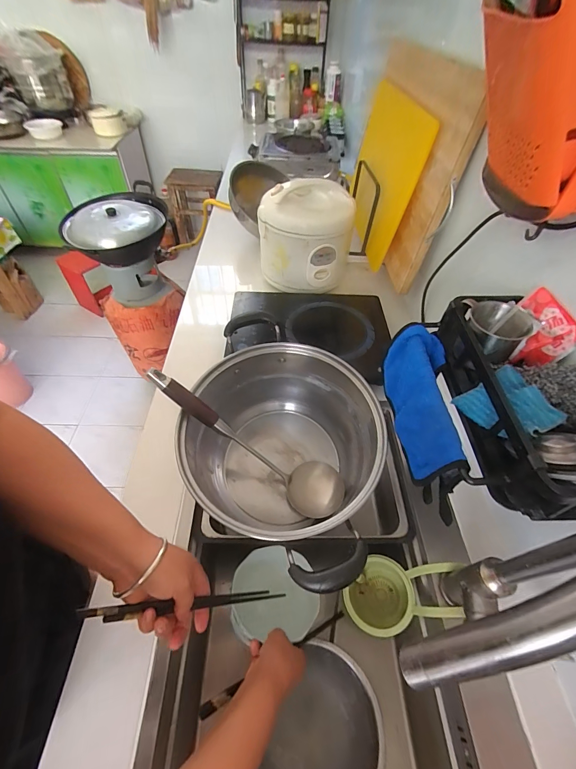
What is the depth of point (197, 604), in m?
0.389
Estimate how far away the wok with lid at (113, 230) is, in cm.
114.7
